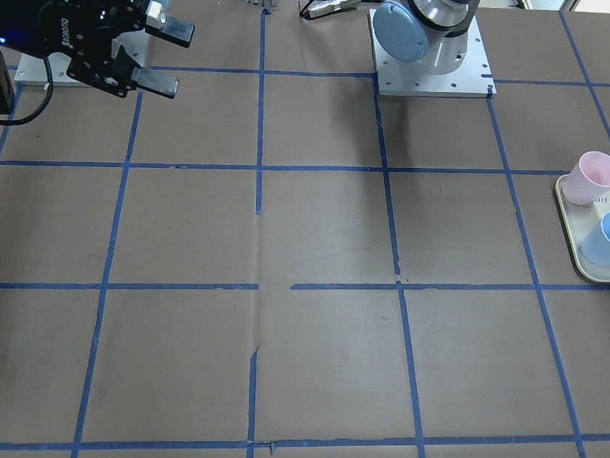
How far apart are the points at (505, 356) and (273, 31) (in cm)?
81.7
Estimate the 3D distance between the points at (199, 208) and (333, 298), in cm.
29.1
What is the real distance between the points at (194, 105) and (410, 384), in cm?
66.1
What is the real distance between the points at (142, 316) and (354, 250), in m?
0.369
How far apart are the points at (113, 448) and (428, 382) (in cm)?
47.1
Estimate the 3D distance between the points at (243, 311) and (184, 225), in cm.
19.2
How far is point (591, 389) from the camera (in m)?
0.796
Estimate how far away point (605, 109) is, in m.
1.086
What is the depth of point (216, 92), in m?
1.051
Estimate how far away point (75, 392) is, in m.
0.757
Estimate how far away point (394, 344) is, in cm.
81.3
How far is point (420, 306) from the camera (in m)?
0.848
